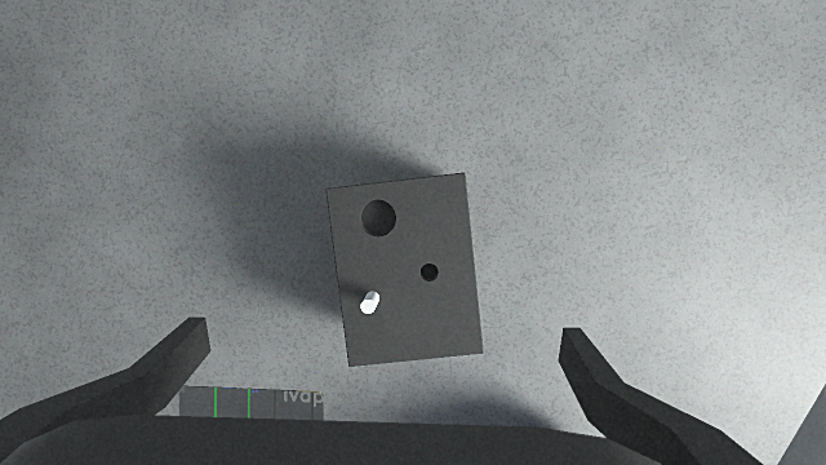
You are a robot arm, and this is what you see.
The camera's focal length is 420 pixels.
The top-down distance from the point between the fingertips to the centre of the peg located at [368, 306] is 1 cm.
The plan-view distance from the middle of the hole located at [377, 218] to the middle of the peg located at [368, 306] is 4 cm.
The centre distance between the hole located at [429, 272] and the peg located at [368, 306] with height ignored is 3 cm.
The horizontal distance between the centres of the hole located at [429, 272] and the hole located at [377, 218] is 3 cm.
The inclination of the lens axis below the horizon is 85 degrees.
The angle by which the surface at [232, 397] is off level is 0 degrees.
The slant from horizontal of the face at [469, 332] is 0 degrees.
